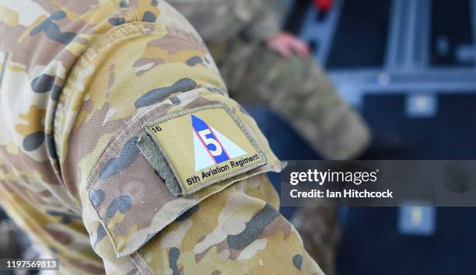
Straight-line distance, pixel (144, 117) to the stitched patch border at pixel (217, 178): 3.4 inches.
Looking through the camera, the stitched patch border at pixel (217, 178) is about 29.5 inches away.
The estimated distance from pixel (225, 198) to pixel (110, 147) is 4.5 inches.
